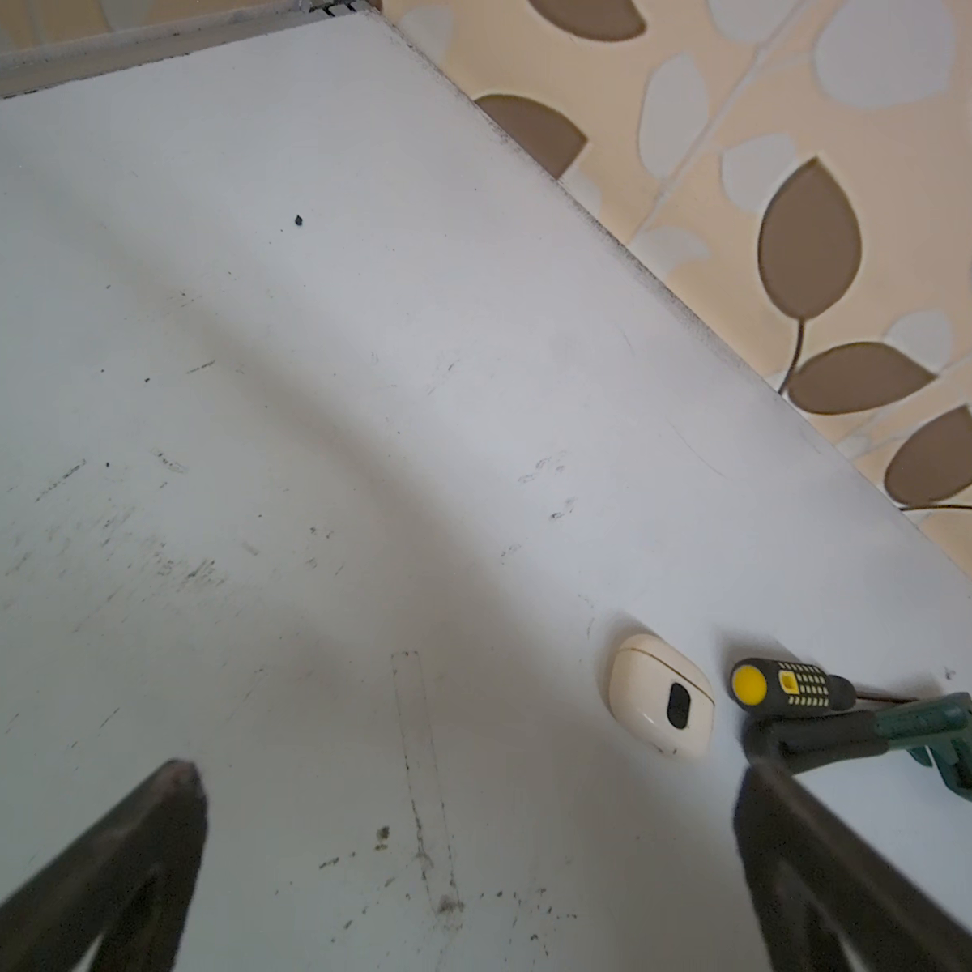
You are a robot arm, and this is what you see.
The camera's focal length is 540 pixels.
(1) Determine the left-right offset of the black-and-yellow screwdriver from the fingertips.
Solution: right: 6.1 in
(2) Determine the axial distance between the fingertips and the black-and-yellow screwdriver.
Solution: roughly 5.5 in
